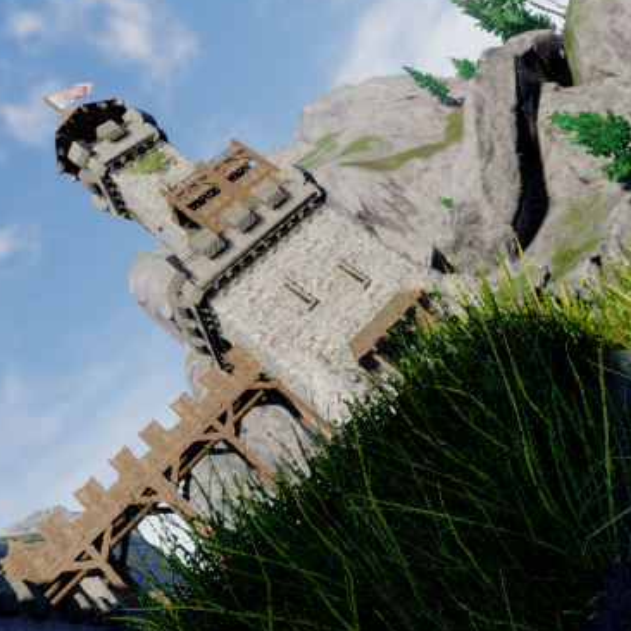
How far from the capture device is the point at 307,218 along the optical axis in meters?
34.5

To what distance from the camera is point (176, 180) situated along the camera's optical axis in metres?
40.7

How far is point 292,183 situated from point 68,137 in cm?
2083

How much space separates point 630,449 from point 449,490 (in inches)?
33.4

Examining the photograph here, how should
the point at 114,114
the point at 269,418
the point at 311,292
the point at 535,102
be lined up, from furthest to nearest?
the point at 269,418 > the point at 114,114 > the point at 535,102 > the point at 311,292

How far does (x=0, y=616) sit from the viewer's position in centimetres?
2421

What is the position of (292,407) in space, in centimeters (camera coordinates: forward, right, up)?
(3483, -133, -541)

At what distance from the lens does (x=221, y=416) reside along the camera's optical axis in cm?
3218

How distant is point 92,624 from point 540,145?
1600 inches

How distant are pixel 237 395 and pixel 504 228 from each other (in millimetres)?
20788

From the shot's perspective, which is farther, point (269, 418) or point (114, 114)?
point (269, 418)

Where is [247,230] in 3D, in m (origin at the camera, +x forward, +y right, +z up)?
(33.50, -4.08, 5.34)

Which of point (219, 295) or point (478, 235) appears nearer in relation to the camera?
point (219, 295)

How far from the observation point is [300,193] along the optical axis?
34981 mm

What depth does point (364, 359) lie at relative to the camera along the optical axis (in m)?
29.8

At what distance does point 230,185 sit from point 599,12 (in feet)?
92.9

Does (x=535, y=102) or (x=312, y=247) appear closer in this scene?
(x=312, y=247)

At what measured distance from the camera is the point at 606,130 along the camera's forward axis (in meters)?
28.2

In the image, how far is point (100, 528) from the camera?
29.5 m

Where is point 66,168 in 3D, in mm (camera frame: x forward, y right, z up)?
(45825, -20330, 12336)

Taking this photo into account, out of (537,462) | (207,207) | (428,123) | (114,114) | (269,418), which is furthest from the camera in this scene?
(428,123)

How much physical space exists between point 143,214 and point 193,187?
6.90m

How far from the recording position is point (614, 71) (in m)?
34.7
